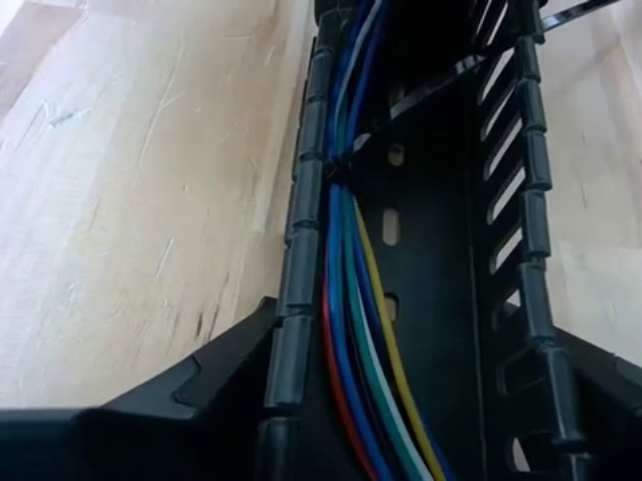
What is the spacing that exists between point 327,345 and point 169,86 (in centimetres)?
9.4

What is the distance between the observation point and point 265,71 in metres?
0.140

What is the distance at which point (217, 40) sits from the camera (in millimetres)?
145

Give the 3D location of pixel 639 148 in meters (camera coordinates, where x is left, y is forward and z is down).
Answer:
(-0.102, 0.131, -0.029)

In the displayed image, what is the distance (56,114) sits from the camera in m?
0.130

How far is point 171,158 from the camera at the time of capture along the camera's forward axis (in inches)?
4.90

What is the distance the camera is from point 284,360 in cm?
7.0

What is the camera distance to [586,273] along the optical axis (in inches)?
4.47

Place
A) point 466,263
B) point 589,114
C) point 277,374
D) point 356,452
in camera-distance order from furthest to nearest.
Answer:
point 589,114 → point 466,263 → point 356,452 → point 277,374

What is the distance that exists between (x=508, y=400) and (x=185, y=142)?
0.351ft

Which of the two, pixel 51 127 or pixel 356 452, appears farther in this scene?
pixel 51 127

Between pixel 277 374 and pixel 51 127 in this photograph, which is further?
pixel 51 127

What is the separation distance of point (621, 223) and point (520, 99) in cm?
5.4

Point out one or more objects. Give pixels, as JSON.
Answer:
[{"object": "cables", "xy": [361, 330]}]

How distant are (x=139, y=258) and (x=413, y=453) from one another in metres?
0.079

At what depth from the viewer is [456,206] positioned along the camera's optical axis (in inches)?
4.66

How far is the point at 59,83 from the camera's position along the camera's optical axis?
13.6cm

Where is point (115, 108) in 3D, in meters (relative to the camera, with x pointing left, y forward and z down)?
(0.061, 0.132, -0.039)
